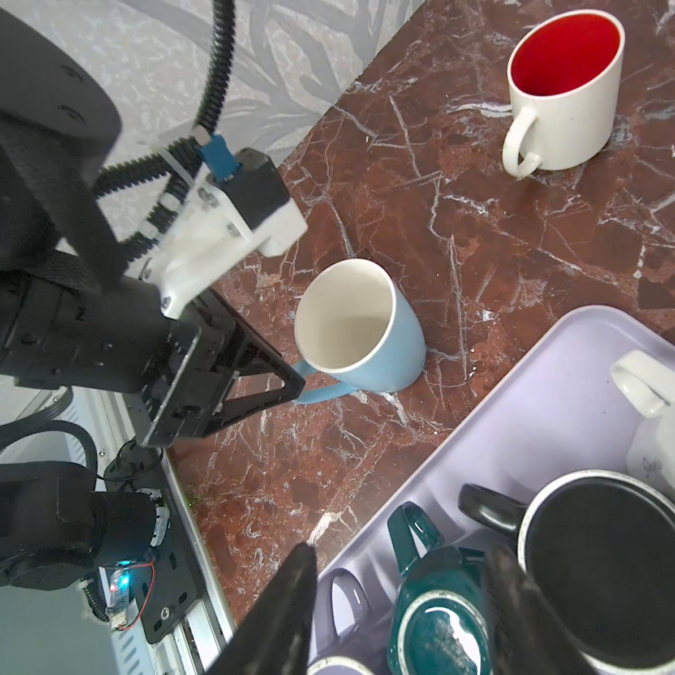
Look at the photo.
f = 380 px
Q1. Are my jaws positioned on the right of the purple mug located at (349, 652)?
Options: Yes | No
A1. Yes

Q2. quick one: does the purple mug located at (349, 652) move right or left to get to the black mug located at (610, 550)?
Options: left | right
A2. right

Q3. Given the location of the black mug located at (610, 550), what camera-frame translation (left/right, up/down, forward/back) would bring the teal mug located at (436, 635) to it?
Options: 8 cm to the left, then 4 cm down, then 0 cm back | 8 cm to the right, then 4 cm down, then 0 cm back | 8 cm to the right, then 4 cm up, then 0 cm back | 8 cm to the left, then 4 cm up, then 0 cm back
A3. 8 cm to the right, then 4 cm up, then 0 cm back

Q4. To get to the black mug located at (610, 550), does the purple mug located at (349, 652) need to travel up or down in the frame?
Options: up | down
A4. up

